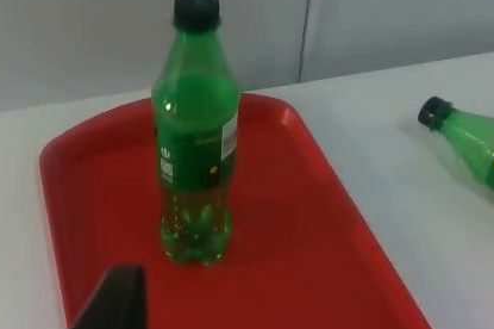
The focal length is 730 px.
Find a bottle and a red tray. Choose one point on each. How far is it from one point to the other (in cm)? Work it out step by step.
Bottle: pixel (197, 92), depth ≈ 48.0 cm
Red tray: pixel (305, 302), depth ≈ 56.4 cm
Offset in the image plane ≈ 18.1 cm
Depth offset = 56.4 - 48.0 = 8.4 cm
Total distance = sqrt(offset in the image plane^2 + depth offset^2) = sqrt(18.1^2 + 8.4^2) = 20.0 cm
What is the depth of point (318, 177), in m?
0.661
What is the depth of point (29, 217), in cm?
63.6
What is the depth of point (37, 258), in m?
0.603
